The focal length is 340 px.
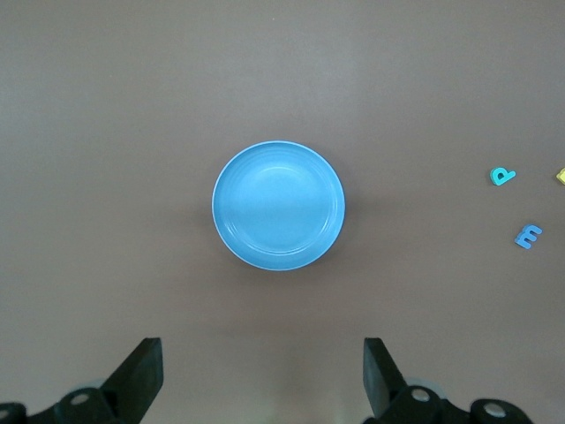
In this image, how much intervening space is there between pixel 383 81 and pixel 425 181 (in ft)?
0.523

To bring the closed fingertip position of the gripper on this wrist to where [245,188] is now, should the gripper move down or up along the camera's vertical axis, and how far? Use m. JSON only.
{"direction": "up", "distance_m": 0.103}

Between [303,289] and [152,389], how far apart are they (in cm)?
43.3

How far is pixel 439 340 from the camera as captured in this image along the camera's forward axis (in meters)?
0.575

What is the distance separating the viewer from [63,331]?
1.929ft

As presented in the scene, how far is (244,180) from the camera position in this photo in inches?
20.22

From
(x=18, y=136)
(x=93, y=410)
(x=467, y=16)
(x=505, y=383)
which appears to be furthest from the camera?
(x=505, y=383)

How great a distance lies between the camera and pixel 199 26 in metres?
0.474

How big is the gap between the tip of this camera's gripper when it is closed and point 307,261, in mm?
361

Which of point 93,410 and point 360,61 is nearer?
point 93,410

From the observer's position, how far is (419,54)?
0.476 m

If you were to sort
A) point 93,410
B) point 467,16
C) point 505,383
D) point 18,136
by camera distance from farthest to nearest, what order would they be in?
point 505,383 > point 18,136 > point 467,16 > point 93,410

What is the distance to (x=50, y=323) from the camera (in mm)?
585

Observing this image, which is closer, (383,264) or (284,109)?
(284,109)

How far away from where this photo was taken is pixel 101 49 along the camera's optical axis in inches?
19.01

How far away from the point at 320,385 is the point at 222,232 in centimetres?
32.6

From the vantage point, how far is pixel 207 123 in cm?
50.3

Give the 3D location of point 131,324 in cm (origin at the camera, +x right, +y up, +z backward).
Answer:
(-26.4, -18.6, -58.2)

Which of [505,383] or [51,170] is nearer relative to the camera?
[51,170]

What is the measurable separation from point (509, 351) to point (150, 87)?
71.8 centimetres

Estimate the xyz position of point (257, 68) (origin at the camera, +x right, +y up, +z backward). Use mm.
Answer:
(-40, 209, -485)

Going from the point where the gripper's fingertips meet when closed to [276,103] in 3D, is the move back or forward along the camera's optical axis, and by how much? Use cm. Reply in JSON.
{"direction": "forward", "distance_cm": 33.1}

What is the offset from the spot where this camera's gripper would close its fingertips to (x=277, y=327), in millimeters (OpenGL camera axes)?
(-3, -126, -413)

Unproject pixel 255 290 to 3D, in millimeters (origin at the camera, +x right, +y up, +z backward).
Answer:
(-49, -122, -562)

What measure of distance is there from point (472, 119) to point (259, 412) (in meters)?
0.604

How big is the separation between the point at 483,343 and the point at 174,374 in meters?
0.538

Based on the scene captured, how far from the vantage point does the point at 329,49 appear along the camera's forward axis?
0.477 meters
